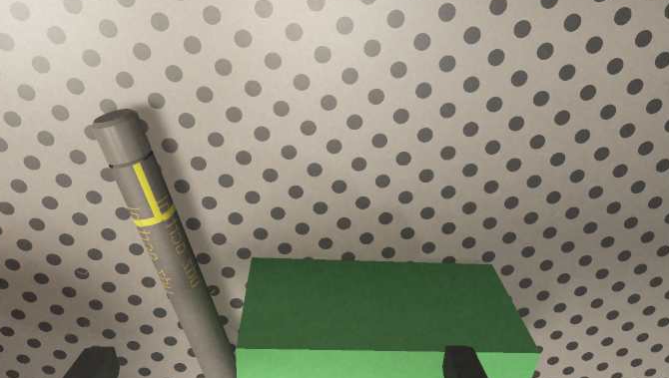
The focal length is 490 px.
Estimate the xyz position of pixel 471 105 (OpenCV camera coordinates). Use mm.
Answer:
(34, -21, 123)

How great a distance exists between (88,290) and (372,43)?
10.7cm

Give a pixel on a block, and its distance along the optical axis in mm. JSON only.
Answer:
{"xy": [371, 344], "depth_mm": 114}

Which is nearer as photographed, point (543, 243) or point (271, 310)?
point (271, 310)

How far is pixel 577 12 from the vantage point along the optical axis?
114mm

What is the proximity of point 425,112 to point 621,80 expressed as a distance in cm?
4.9

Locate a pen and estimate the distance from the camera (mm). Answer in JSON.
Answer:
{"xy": [168, 247], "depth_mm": 126}

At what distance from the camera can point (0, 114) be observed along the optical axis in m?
0.12

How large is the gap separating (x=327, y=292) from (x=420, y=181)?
39mm

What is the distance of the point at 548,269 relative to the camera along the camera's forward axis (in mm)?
148

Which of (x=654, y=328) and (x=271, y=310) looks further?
(x=654, y=328)

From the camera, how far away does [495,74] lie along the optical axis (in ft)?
0.39

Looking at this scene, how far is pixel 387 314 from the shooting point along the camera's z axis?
0.406 ft

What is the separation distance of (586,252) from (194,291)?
0.373 feet

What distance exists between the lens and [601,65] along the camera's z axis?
0.393ft

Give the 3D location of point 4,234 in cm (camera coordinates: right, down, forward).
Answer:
(-8.9, 1.2, 13.4)

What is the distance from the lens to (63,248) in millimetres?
137

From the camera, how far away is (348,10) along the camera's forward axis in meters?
0.11
